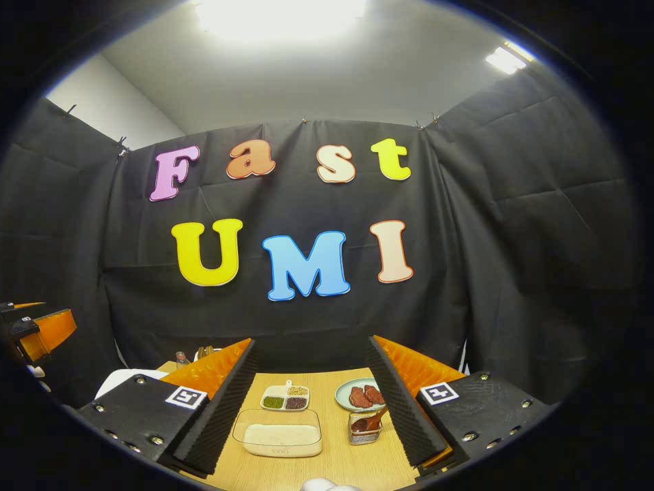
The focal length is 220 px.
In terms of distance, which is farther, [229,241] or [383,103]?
[383,103]

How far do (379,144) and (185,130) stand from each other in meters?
2.623

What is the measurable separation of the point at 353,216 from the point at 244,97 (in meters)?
2.024

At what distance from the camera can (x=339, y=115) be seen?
6.707ft

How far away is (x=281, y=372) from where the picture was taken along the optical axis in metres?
0.808

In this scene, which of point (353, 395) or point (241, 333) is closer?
point (353, 395)

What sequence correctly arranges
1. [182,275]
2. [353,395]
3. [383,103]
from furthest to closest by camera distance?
[383,103] → [182,275] → [353,395]

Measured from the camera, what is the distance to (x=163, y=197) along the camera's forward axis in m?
0.765

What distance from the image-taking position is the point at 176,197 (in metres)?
0.795

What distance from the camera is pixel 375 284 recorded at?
0.930m

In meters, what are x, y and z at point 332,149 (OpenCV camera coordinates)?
(0.034, -0.552, 1.016)

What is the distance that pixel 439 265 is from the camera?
0.962 m

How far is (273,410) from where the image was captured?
472 millimetres

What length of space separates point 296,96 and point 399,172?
5.307 ft

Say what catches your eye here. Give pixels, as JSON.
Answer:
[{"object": "bench", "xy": [342, 456]}]

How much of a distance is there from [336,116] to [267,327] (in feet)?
7.880

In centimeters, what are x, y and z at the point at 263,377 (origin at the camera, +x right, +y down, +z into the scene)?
(-23.4, 58.4, 68.5)

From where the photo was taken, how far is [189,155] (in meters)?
0.820
